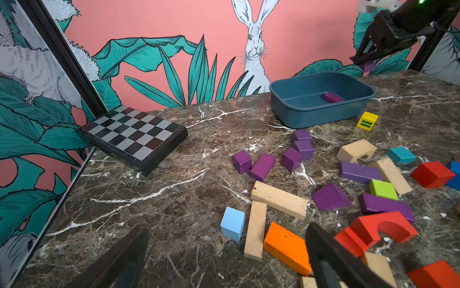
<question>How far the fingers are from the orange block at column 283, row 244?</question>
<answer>Roughly 15.6 cm</answer>
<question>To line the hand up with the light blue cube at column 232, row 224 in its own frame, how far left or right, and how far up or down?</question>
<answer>0.9 cm right / 11.6 cm down</answer>
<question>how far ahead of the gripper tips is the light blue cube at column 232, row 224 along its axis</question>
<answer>Roughly 9.2 cm</answer>
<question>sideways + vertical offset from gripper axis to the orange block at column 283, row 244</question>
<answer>7.5 cm right / 11.9 cm down</answer>
